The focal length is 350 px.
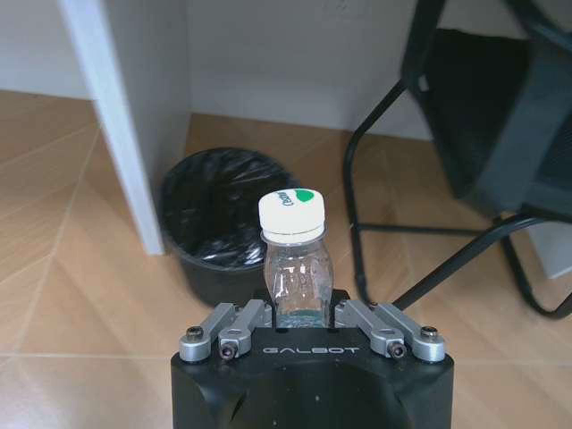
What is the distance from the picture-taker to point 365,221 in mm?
1001

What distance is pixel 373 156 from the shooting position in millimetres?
1138

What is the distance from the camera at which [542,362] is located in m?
0.84

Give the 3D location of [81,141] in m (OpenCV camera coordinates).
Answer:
(-0.547, -0.206, 0.950)

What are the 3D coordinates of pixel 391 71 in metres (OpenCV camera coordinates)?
(0.314, -0.417, 0.992)

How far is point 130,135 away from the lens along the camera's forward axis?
0.49 meters

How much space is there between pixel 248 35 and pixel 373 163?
1.743 ft

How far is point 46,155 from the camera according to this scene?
2.972ft

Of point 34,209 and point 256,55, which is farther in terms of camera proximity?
point 256,55

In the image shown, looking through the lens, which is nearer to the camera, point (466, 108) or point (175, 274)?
point (466, 108)

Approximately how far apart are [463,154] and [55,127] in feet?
3.33

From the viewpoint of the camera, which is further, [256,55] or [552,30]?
[256,55]

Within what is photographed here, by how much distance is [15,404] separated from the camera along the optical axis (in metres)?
0.61

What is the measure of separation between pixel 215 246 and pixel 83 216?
335 mm

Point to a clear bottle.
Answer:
(295, 259)

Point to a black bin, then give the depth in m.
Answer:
(224, 215), 0.764 m

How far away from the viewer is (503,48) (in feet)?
2.28

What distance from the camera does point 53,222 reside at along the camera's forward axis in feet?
2.67

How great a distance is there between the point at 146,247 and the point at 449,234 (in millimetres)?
830
